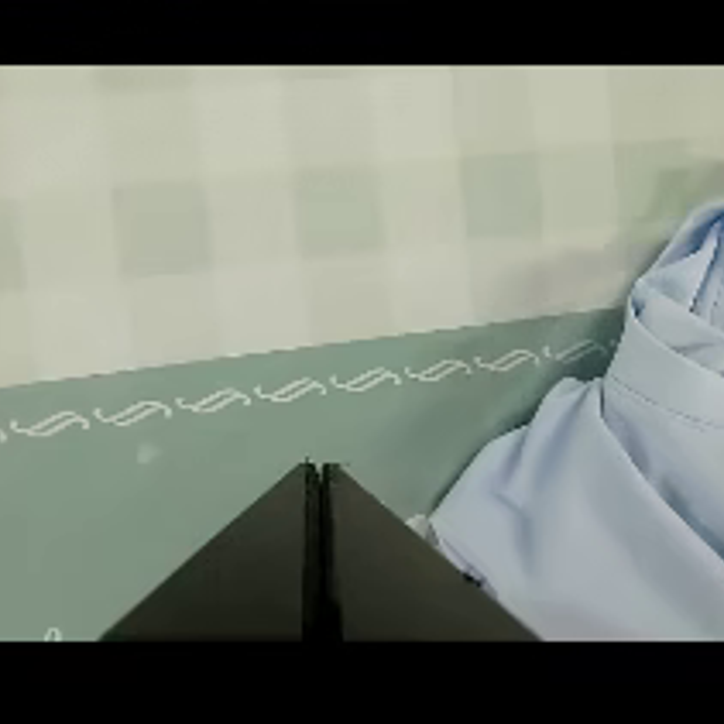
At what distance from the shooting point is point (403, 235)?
37.0 cm

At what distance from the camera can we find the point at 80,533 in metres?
0.344

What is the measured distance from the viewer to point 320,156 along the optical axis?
35.9 centimetres

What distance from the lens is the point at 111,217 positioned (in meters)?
0.339

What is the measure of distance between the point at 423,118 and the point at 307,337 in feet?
0.364

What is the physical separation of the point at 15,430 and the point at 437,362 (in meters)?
0.185

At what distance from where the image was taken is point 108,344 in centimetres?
34.2

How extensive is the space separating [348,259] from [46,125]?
0.449ft

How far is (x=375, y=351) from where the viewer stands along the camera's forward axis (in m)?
0.371

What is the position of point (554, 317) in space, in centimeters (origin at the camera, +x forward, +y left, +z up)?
(39.1, -9.0, 2.1)

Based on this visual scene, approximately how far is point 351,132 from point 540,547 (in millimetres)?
210

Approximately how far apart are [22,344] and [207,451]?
8.9 centimetres

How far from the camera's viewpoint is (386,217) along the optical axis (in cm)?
36.8

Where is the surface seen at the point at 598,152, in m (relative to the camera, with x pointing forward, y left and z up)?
(0.391, -0.111, 0.098)

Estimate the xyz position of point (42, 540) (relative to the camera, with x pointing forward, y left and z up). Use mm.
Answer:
(340, 134, -75)

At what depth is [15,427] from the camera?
335 millimetres

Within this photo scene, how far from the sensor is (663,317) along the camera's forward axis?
1.237 feet

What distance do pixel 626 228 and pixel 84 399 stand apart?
0.854ft
